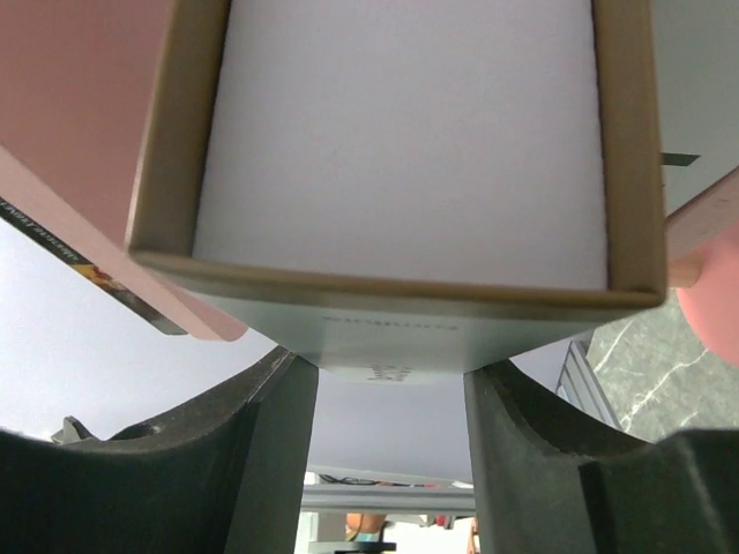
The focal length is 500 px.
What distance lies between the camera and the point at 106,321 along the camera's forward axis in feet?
2.40

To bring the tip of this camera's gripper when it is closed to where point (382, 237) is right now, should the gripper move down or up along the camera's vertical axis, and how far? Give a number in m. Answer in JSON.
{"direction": "up", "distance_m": 0.023}

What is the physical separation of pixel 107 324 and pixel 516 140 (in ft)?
2.56

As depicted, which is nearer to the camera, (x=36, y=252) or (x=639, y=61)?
(x=639, y=61)

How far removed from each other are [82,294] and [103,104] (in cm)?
66.0

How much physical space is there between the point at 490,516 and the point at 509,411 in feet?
0.09

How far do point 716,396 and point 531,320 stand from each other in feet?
1.31

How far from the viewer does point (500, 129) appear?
2.41 inches

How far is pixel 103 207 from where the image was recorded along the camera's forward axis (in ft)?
0.48

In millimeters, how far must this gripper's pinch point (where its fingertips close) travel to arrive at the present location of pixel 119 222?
89

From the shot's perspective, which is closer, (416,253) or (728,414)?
(416,253)

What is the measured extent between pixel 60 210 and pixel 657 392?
47.9 cm

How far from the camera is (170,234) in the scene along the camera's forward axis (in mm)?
59

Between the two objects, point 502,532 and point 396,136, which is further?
point 502,532

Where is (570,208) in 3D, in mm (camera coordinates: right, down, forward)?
(25, -9, 60)

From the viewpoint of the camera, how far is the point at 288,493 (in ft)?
0.35

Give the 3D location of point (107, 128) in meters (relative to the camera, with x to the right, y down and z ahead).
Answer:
(-0.071, -0.041, 0.143)

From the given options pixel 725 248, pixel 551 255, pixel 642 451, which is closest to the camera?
pixel 642 451

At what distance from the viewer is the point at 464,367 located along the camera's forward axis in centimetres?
11.4

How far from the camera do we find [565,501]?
0.05 meters

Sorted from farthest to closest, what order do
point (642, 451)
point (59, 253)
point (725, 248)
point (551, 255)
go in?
point (725, 248) > point (59, 253) > point (551, 255) > point (642, 451)

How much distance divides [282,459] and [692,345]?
1.351ft

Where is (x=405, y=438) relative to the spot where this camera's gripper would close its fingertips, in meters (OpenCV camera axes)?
(0.050, 0.228, 0.614)

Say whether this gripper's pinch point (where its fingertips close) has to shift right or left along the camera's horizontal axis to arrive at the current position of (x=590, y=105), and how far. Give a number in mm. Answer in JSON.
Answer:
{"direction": "right", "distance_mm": 21}

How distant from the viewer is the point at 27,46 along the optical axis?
0.11 meters

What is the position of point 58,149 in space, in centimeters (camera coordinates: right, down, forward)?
(-7.4, -3.1, 12.6)

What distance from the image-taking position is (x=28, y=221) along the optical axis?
0.15m
